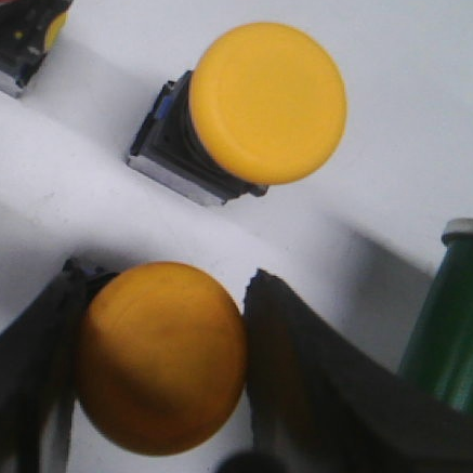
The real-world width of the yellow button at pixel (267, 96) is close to 4 cm.
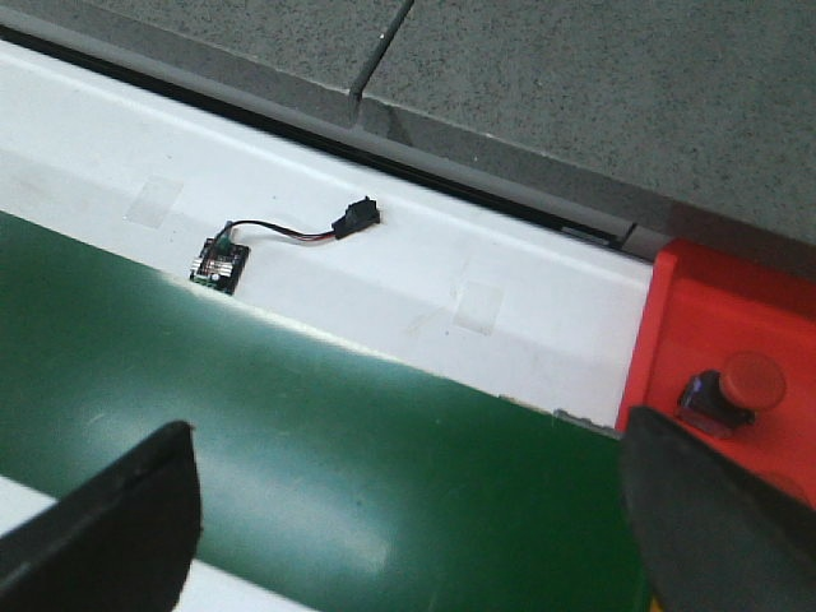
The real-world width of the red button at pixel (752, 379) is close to 4 cm.
